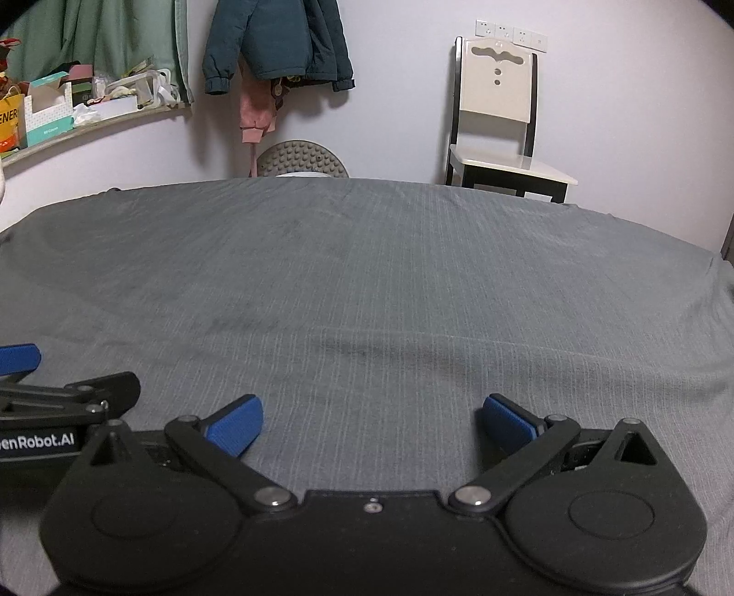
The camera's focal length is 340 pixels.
> Tell me if point (289, 80) is nearer to the camera than 2.6 meters. (Y/N)
Y.
> Find the depth of point (348, 74). Give it in m.
1.16 meters.
> What's the length of the vector from point (348, 74) to point (365, 101) in m?
0.18 meters.
> How far is point (544, 538) away from point (297, 90) in m?
1.67 meters.
